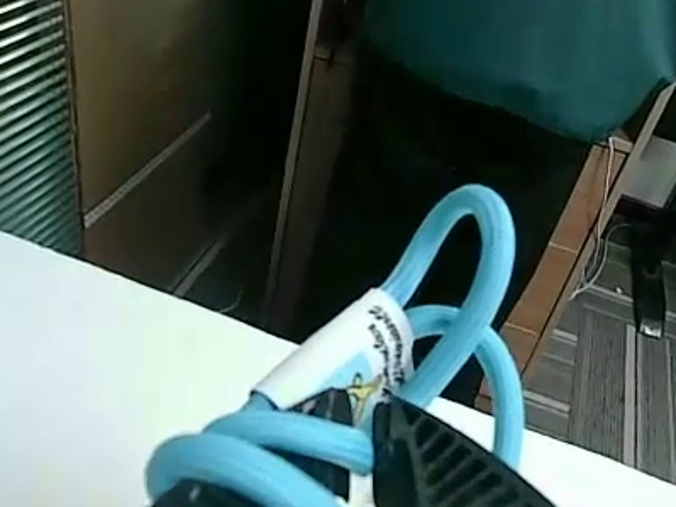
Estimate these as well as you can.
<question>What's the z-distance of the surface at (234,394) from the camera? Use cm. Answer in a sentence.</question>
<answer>The surface at (234,394) appears at a camera distance of 46.0 cm.</answer>
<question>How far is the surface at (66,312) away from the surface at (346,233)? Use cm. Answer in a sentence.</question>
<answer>Taking depth into account, the surface at (66,312) and the surface at (346,233) are 66.3 cm apart.</answer>
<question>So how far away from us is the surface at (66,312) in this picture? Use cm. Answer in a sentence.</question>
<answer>From the lens, the surface at (66,312) is about 49.1 cm away.</answer>
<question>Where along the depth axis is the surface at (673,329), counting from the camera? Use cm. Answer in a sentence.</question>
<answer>The surface at (673,329) sits 186.9 cm from the camera.</answer>
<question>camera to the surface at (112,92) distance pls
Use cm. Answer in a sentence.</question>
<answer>The surface at (112,92) appears at a camera distance of 129.1 cm.</answer>
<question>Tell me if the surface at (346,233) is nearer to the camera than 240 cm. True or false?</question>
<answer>true</answer>
